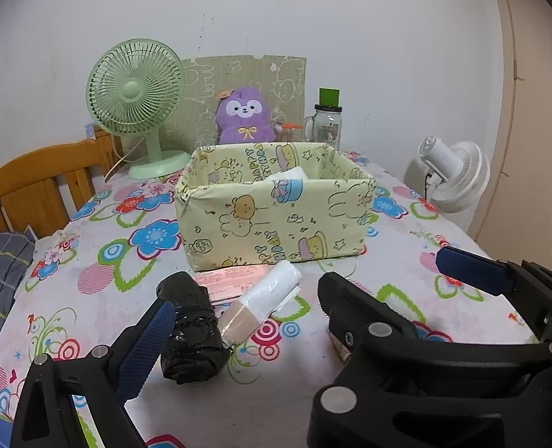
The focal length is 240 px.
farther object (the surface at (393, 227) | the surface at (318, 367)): The surface at (393, 227).
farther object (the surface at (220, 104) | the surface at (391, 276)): The surface at (220, 104).
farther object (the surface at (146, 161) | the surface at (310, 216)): The surface at (146, 161).
